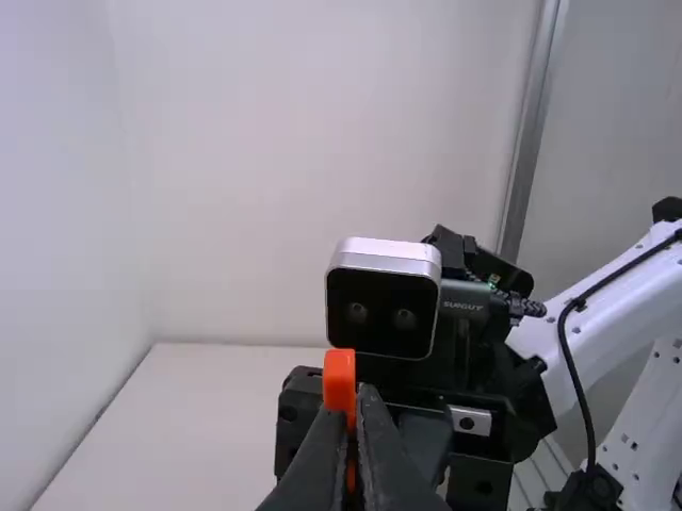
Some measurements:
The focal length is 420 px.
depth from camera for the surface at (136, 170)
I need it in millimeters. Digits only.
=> 838
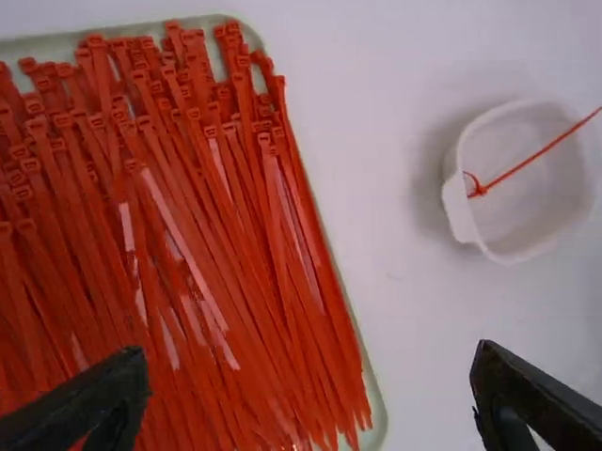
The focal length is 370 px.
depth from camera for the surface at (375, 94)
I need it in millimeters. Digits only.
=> 333
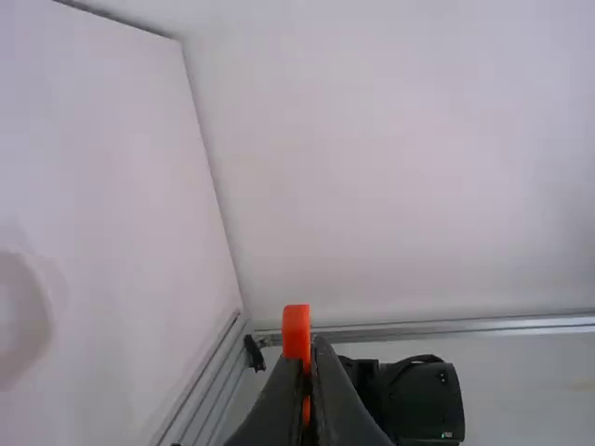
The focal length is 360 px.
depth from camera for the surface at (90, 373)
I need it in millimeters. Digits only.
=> 491
